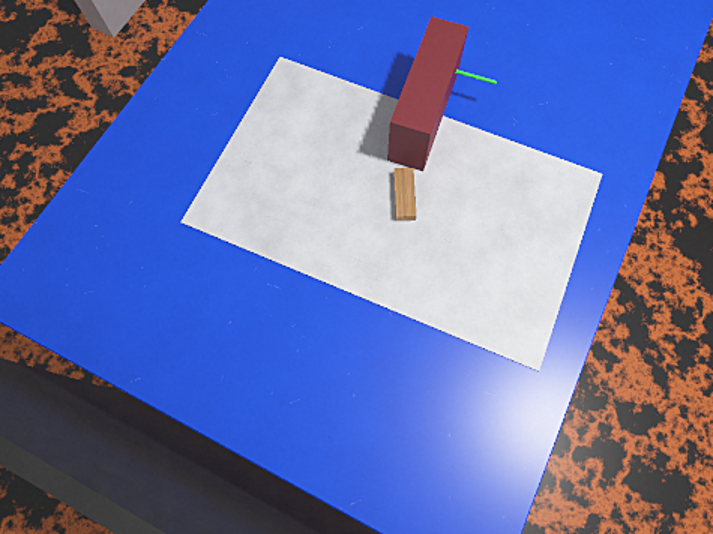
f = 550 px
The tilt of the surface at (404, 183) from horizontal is 0°.
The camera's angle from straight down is 19°.
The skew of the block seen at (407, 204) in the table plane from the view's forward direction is 1°.
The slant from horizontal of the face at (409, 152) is 90°.
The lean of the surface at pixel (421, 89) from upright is 90°.
